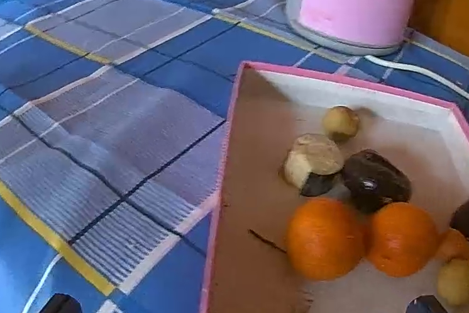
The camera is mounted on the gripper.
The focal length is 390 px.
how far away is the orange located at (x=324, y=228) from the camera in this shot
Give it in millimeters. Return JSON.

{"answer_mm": 172}

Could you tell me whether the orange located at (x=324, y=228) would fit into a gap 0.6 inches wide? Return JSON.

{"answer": false}

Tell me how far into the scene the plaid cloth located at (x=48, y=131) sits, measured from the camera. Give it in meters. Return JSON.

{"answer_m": 0.249}

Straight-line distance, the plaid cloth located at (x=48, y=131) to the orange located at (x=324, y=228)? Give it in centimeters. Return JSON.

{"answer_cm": 19.9}

